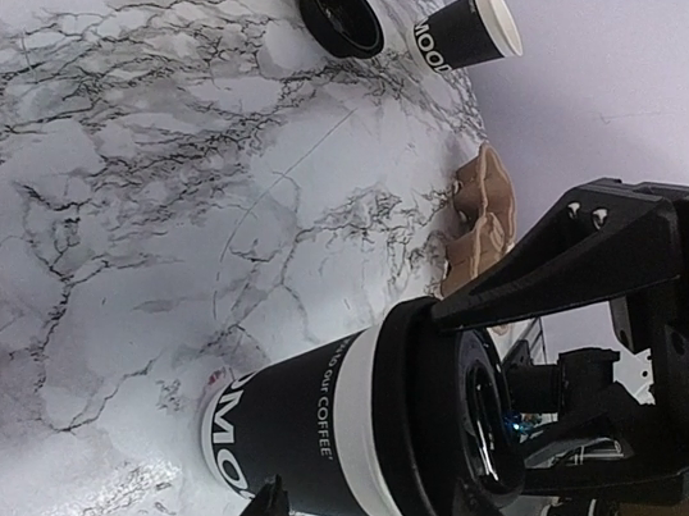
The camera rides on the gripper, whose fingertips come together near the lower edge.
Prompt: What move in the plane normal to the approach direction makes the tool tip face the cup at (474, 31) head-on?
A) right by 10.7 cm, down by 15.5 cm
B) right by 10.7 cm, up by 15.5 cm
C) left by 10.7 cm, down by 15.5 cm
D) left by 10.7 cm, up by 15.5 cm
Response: B

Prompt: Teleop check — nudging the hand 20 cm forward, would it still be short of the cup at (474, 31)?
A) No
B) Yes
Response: B

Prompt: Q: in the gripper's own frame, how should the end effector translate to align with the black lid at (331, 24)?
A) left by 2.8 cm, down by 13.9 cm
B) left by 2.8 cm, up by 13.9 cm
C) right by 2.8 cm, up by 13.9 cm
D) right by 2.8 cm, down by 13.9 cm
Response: B

